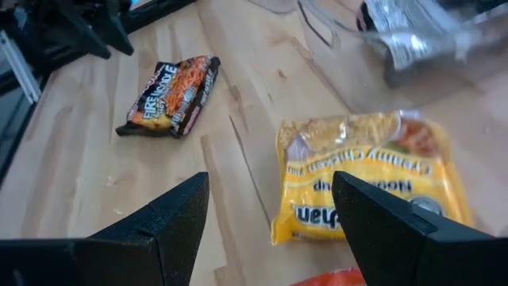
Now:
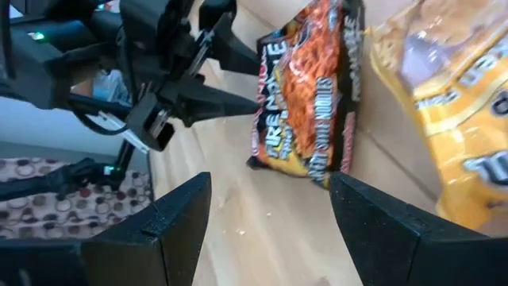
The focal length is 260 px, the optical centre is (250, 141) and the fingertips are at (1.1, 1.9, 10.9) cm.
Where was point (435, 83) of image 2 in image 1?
[298, 163]
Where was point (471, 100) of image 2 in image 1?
[307, 179]
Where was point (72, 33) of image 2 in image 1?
out of view
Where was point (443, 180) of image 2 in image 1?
[280, 209]
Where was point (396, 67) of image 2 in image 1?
[286, 146]
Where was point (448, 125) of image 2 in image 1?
[294, 185]
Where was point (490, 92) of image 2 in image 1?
[315, 178]
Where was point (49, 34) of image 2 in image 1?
out of view
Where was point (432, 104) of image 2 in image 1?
[292, 172]
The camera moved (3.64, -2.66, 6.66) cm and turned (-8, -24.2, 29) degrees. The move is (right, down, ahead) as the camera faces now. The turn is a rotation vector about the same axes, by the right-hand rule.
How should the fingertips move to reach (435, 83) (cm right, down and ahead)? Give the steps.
Same point in image 1: (298, 163)
Lens distortion: small
Corrected for the turn = (298, 163) rotated by (8, 24.2, -29) degrees = (421, 66)
Disparity in y = 66 − 83 = -17 px
Pixels from centre = 66 − 141 = -75 px
Depth = (focal length × move down − pixels from centre × move ahead) ÷ disparity = (260 × (-2.66) − (-75) × 6.66) ÷ (-17) = (-691.6 − (-499.5)) ÷ (-17) = -192.1 ÷ (-17) = 11.3 cm
Right of the camera = (x − centre x) × depth ÷ focal length = (435 − 250) × 11.3 ÷ 260 = 8.0 cm
Down from the camera = (y − centre y) × depth ÷ focal length = (83 − 141) × 11.3 ÷ 260 = -2.5 cm
Offset = (right, down, depth) − fingertips = (8.0, -2.5, 11.3) − (1.1, 1.9, 10.9) = (6.9, -4.4, 0.4) cm
Between the fingers? no
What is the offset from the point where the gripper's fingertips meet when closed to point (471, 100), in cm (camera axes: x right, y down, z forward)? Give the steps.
Same point in image 1: (307, 179)
Lens distortion: small, but the shift is too small to rely on once the turn is undone
Depth ≈ 10.6 cm
Right of the camera = (x − centre x) × depth ÷ focal length = (471 − 250) × 10.6 ÷ 260 = 9.0 cm
Down from the camera = (y − centre y) × depth ÷ focal length = (100 − 141) × 10.6 ÷ 260 = -1.7 cm
Offset = (right, down, depth) − fingertips = (9.0, -1.7, 10.6) − (1.1, 1.9, 10.9) = (7.9, -3.6, -0.3) cm
Between the fingers? no
